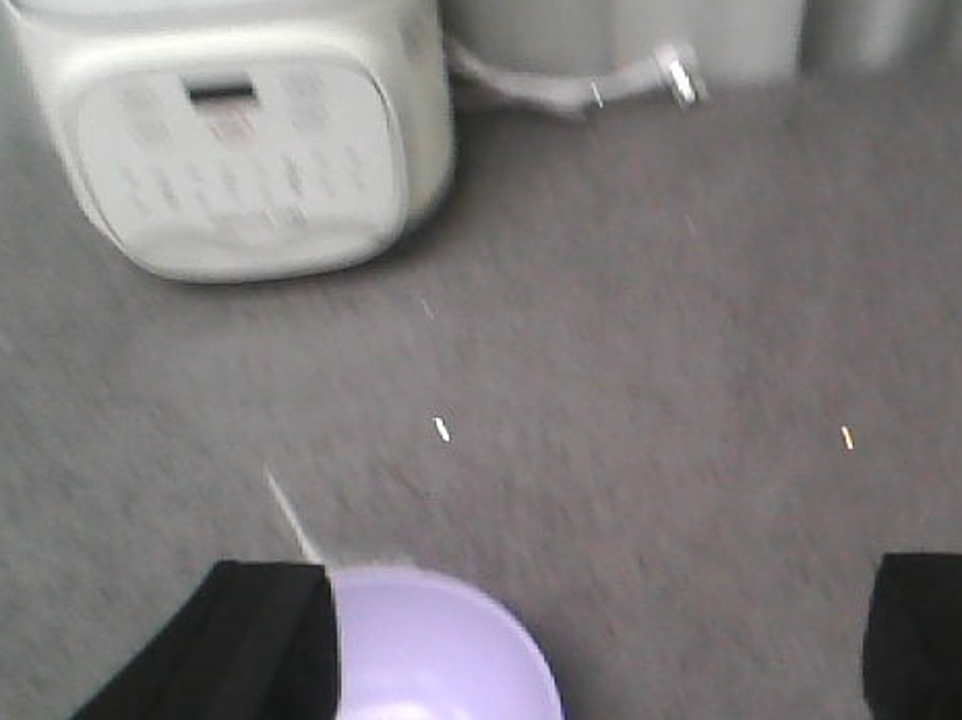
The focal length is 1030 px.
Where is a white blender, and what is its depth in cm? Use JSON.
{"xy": [236, 58], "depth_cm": 46.3}
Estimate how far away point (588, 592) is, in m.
0.427
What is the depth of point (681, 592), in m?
0.428
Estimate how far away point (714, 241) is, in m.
0.595
